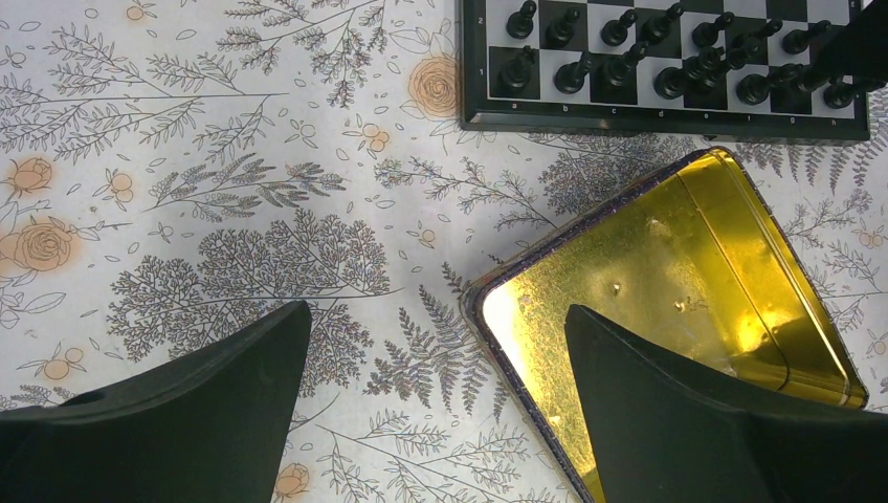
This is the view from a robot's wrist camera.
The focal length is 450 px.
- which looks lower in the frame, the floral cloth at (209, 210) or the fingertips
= the fingertips
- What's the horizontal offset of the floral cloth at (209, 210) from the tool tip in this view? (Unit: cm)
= left 13.3
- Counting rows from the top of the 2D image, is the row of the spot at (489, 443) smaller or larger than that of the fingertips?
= larger
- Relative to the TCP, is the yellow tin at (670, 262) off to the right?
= yes
